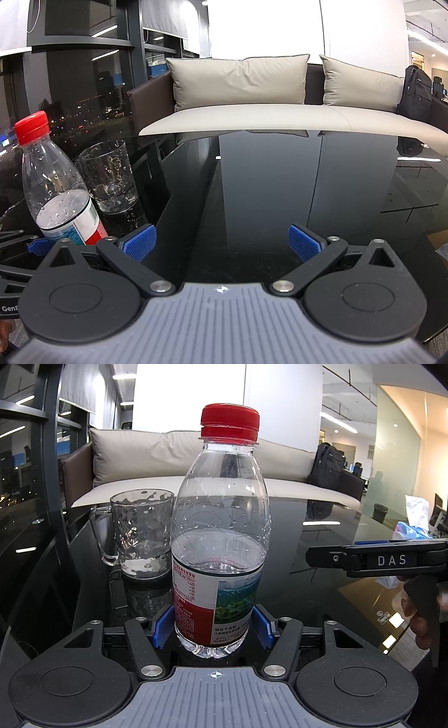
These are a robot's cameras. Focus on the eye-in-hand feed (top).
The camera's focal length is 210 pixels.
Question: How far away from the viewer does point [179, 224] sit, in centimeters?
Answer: approximately 31.0 centimeters

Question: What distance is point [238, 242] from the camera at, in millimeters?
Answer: approximately 269 millimeters

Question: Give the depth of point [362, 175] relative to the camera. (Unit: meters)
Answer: approximately 0.403 meters

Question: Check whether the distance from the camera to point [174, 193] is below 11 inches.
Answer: no

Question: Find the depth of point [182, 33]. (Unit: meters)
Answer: approximately 3.067 meters

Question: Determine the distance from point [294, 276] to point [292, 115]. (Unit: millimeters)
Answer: approximately 1124 millimeters

